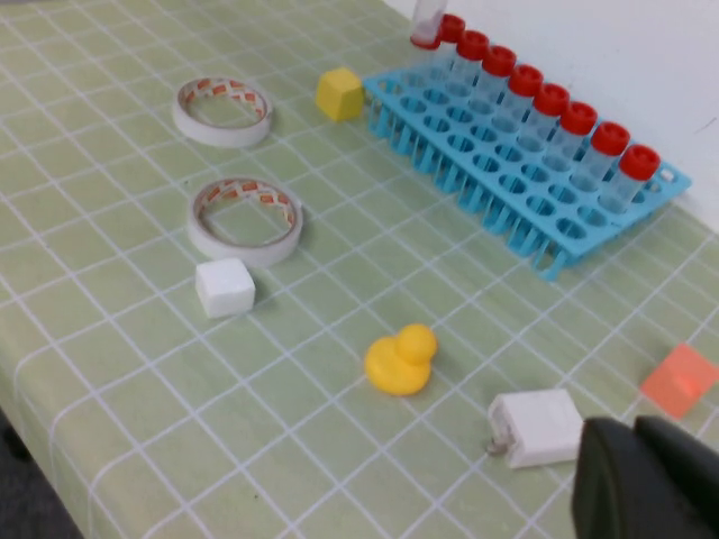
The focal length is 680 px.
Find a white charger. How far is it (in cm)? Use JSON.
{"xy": [538, 425], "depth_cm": 45.4}
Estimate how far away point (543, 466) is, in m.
0.466
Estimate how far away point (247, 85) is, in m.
0.673
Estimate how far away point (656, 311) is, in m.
0.602
